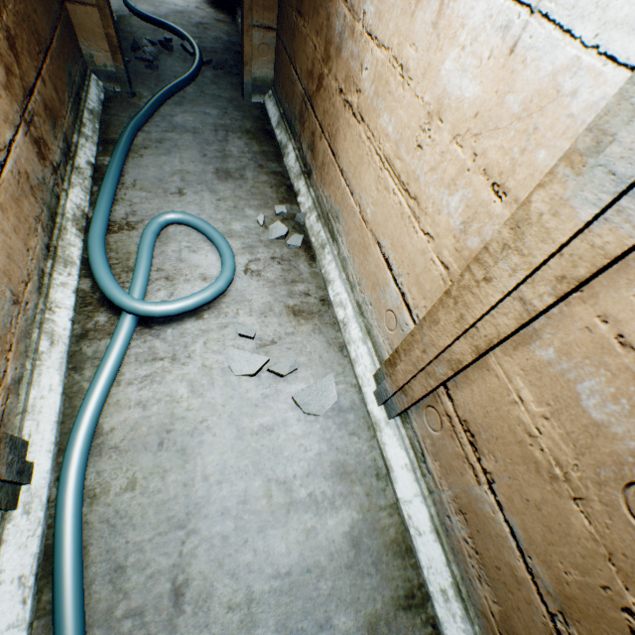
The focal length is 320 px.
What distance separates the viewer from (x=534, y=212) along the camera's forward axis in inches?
31.9

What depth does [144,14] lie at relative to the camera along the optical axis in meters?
3.96

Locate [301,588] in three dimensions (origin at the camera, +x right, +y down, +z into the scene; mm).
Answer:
(-70, 1155, 1352)

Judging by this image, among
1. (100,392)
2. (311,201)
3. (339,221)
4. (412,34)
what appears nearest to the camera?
(412,34)

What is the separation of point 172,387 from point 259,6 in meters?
3.37

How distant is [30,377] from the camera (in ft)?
4.74

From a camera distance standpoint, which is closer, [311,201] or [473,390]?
[473,390]

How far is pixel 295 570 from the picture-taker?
4.53 ft

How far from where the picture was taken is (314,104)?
2307mm

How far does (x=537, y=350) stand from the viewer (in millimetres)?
889

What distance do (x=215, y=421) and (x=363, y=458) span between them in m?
0.80

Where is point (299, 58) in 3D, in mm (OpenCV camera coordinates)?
(-144, -2038, 2494)

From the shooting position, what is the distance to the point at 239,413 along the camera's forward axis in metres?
1.69

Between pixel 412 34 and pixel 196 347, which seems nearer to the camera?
pixel 412 34

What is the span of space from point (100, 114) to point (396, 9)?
2.72 meters

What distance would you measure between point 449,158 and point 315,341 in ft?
4.07

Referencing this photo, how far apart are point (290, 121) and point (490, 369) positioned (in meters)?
2.86

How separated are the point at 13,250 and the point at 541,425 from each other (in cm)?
221

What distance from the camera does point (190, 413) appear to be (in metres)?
1.64

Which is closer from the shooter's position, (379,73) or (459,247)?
(459,247)

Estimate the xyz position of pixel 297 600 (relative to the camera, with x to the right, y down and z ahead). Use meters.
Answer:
(-0.09, 1.18, 1.33)

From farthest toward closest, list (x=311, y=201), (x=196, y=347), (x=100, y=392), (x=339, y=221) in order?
(x=311, y=201)
(x=339, y=221)
(x=196, y=347)
(x=100, y=392)

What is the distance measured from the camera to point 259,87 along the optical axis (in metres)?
3.38
